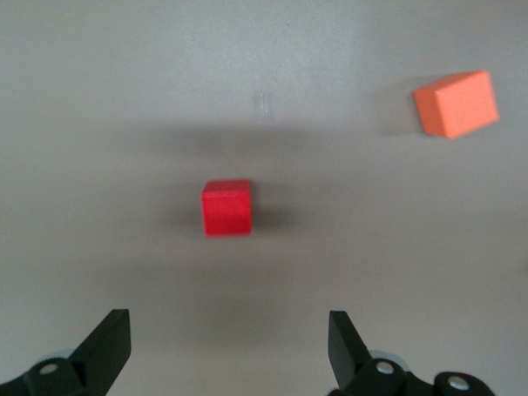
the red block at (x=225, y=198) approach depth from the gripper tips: 182 millimeters
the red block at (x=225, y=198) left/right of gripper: left
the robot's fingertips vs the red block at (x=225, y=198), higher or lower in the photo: lower
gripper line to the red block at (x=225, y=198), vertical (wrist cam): up 39 millimeters
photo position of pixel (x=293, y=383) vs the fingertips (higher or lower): lower
